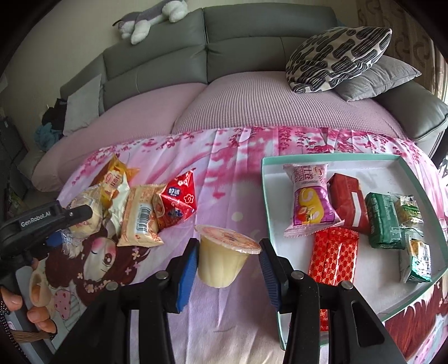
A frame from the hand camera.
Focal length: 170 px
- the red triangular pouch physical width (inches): 2.1
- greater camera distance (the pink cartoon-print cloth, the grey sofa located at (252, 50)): grey sofa
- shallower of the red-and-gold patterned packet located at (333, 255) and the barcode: red-and-gold patterned packet
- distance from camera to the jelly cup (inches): 3.8
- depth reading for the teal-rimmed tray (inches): 8.8
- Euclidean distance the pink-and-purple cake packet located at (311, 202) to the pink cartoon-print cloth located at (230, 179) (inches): 5.0
